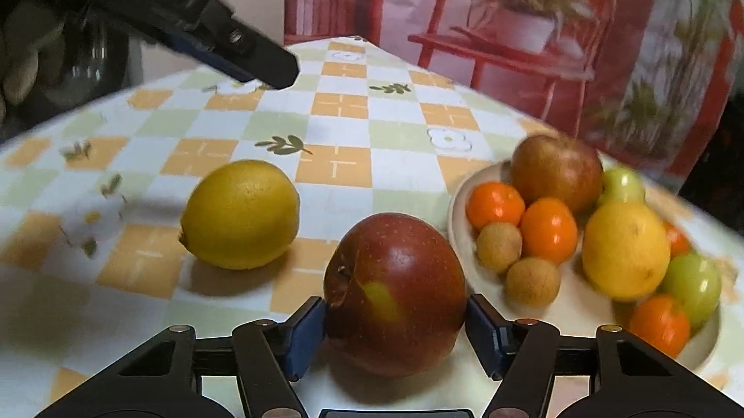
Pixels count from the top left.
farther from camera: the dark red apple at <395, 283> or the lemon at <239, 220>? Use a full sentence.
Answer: Of the dark red apple at <395, 283> and the lemon at <239, 220>, the one farther from the camera is the lemon.
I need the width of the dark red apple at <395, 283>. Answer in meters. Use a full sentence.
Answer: The real-world width of the dark red apple at <395, 283> is close to 0.050 meters.
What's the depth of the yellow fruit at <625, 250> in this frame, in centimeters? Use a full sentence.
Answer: In this image, the depth of the yellow fruit at <625, 250> is roughly 17.8 centimeters.
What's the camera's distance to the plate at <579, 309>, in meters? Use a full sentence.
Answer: In camera coordinates, the plate at <579, 309> has a depth of 0.202 meters.
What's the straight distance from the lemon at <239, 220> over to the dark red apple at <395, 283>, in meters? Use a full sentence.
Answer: Measured point to point, the lemon at <239, 220> and the dark red apple at <395, 283> are 0.088 meters apart.
